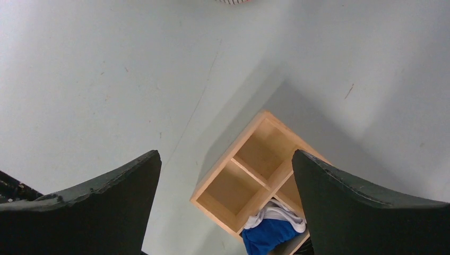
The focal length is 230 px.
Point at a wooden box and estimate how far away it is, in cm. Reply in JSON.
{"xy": [224, 196], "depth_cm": 35.5}
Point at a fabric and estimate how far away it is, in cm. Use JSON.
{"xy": [274, 231], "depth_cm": 30.3}
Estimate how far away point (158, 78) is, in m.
0.344
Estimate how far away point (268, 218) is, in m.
0.307
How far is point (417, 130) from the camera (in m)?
0.344
